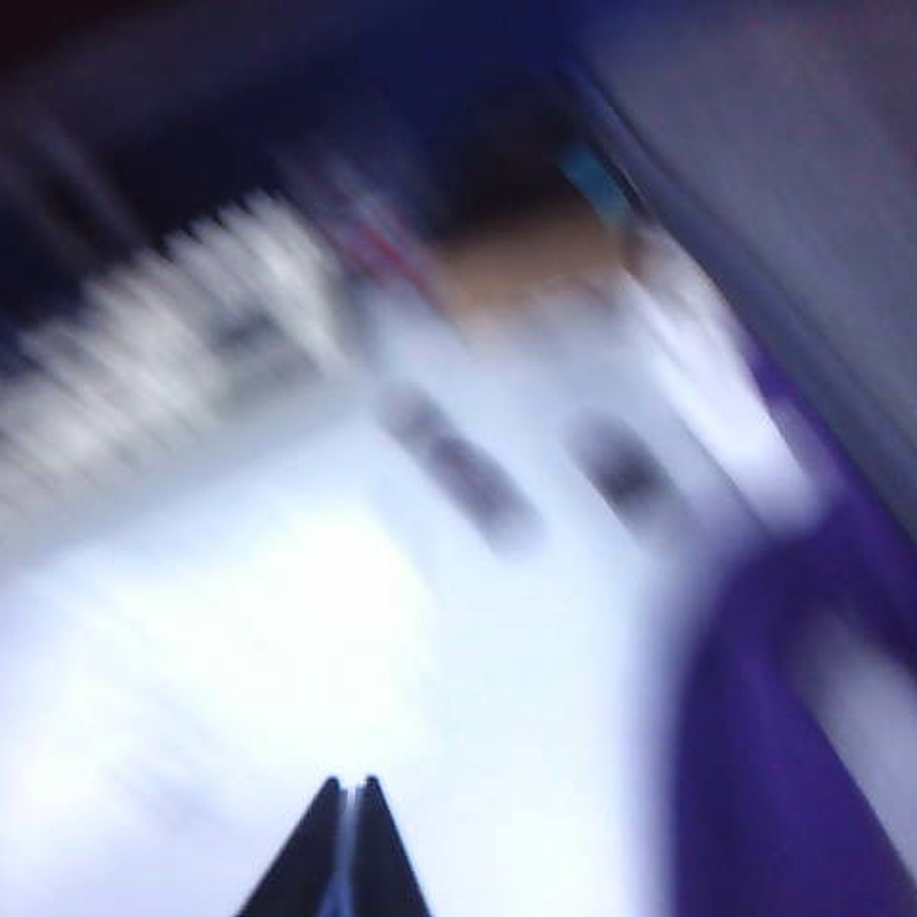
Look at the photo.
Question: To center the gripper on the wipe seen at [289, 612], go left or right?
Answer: The wipe seen at [289, 612]? left.

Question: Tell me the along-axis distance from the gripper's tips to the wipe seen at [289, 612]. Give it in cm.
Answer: Still 22.3 cm.

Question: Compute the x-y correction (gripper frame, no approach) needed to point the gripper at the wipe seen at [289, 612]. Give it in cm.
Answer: You'd move 5.8 cm to the left and 17.4 cm down.

